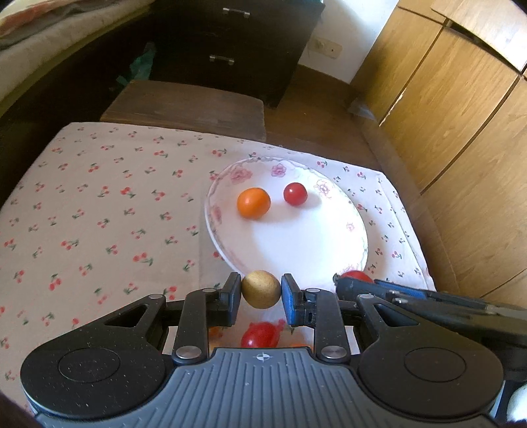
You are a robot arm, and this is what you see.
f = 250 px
- I'm curious how wide the small orange fruit at (253, 202) is. (in cm)
- Approximately 3.6cm
- From this photo, how wide is the round red tomato at (295, 194) (cm)?
- Approximately 2.8cm
- Which one's further back, the round red tomato at (295, 194) or the cherry-print cloth?
- The round red tomato
- Between the round red tomato at (295, 194) and the white flowered plate at (312, 241), how far is it (cm)?
- Approximately 6.0cm
